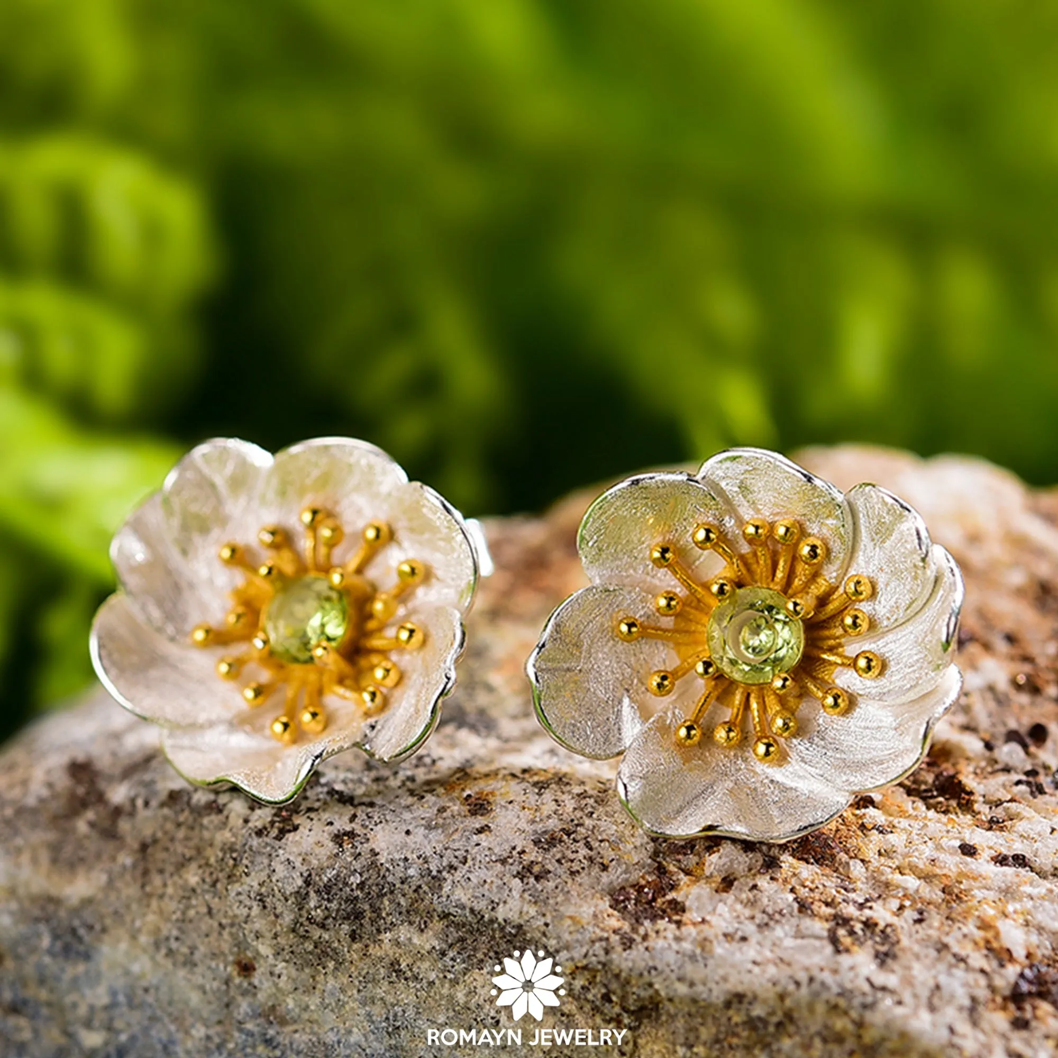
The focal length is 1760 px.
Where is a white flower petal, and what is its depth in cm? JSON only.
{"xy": [718, 788], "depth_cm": 5.9}
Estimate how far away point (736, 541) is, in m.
0.061
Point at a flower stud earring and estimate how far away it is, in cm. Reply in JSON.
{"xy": [750, 645], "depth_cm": 5.9}
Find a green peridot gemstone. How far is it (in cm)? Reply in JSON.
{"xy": [754, 636], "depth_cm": 5.9}
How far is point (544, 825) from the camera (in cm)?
5.9
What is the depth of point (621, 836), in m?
0.059
